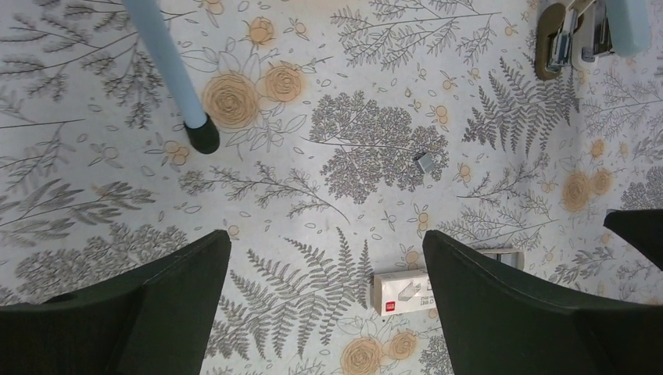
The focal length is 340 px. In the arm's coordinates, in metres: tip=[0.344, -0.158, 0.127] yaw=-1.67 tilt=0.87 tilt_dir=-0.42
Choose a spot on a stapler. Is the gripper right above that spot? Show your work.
Stapler: at (588, 29)
Where the gripper would land: (277, 207)
Error right in the picture ≈ 0.299 m
Error up in the picture ≈ 0.165 m
Picture right, in the arm's axes = (cos(yaw), sin(yaw)) = (cos(-1.67), sin(-1.67)) = (-0.099, -0.995)
Picture up, in the arm's axes = (-sin(yaw), cos(yaw)) = (0.995, -0.099)
Move = error right · picture right + error up · picture up = 0.299 · (-0.099, -0.995) + 0.165 · (0.995, -0.099) = (0.135, -0.314) m
New position = tip + move = (0.344, -0.158) + (0.135, -0.314) = (0.479, -0.472) m
Distance to move = √(0.135² + (-0.314)²) = 0.342 m
Lined up (within 0.02 m)? 0.342 ≥ 0.02, so no
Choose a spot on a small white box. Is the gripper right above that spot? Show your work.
Small white box: at (401, 289)
Where the gripper would land: (277, 207)
Error right in the picture ≈ 0.101 m
Error up in the picture ≈ -0.071 m
Picture right, in the arm's axes = (cos(yaw), sin(yaw)) = (cos(-1.67), sin(-1.67)) = (-0.099, -0.995)
Picture up, in the arm's axes = (-sin(yaw), cos(yaw)) = (0.995, -0.099)
Move = error right · picture right + error up · picture up = 0.101 · (-0.099, -0.995) + (-0.071) · (0.995, -0.099) = (-0.081, -0.093) m
New position = tip + move = (0.344, -0.158) + (-0.081, -0.093) = (0.263, -0.251) m
Distance to move = √((-0.081)² + (-0.093)²) = 0.123 m
Lined up (within 0.02 m)? 0.123 ≥ 0.02, so no
